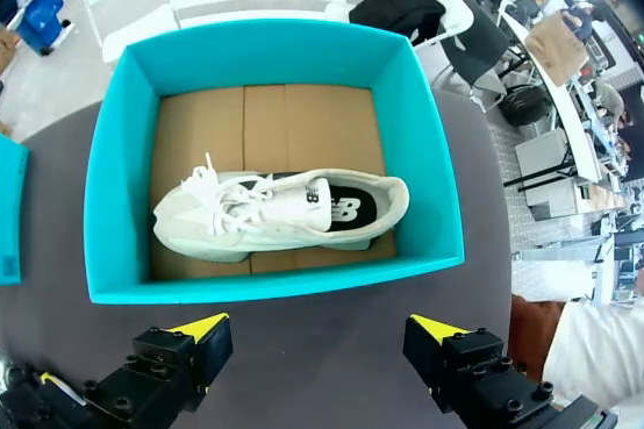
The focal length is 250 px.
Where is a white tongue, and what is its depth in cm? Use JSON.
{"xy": [301, 205], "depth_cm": 22.7}
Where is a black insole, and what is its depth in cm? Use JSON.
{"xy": [353, 206], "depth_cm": 27.7}
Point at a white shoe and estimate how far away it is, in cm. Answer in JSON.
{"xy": [219, 217], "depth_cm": 22.3}
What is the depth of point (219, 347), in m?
0.091
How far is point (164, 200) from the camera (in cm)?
23.6
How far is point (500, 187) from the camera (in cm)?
42.6
